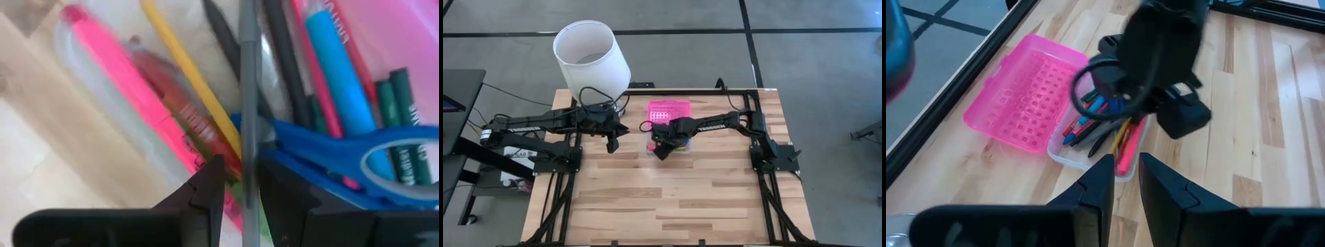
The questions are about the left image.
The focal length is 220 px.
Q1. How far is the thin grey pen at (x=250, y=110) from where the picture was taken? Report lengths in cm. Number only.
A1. 10.4

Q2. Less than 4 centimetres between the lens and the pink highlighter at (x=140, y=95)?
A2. no

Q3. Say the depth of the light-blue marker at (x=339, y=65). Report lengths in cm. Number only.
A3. 10.4

